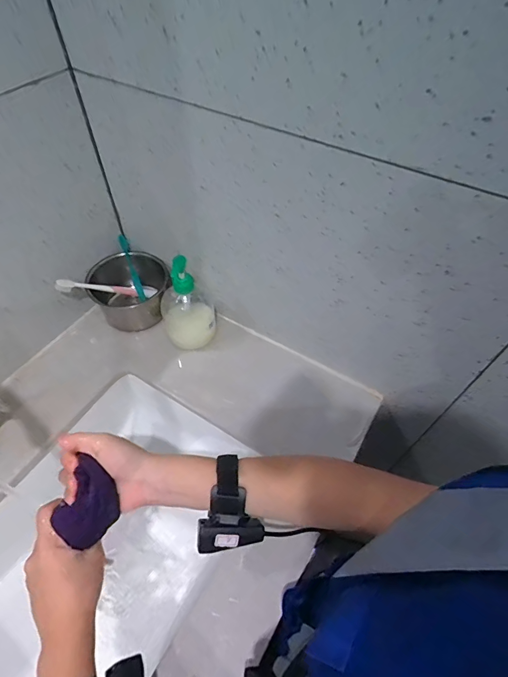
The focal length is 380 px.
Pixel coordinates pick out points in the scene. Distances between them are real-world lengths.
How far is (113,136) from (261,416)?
464mm

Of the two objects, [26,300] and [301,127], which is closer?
[301,127]

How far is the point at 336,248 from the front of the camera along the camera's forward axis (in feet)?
1.513

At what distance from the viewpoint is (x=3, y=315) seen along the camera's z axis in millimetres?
551

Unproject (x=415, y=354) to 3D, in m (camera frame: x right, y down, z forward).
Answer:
(0.218, 0.022, 0.509)

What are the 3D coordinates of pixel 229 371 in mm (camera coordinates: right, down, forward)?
(-42, 56, 644)

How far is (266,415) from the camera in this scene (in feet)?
1.965

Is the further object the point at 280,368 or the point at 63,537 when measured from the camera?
the point at 280,368

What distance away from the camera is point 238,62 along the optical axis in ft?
1.194

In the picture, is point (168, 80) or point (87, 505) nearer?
point (87, 505)

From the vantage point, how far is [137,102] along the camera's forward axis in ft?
1.531

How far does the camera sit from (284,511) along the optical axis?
1.253 feet

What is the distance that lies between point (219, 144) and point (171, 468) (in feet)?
1.210

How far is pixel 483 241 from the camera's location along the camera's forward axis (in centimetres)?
36.1

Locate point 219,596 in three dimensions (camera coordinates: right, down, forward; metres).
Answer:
(-0.041, 0.303, 0.443)

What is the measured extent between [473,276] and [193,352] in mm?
444

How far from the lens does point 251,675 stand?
38.2cm

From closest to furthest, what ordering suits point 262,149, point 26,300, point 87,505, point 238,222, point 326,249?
point 87,505 < point 262,149 < point 326,249 < point 238,222 < point 26,300

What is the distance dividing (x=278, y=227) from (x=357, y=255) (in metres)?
0.109

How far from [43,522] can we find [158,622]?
293mm

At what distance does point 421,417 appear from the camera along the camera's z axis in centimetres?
59.0

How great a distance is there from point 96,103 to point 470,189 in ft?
1.547

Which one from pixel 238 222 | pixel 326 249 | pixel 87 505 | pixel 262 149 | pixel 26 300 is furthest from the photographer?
pixel 26 300
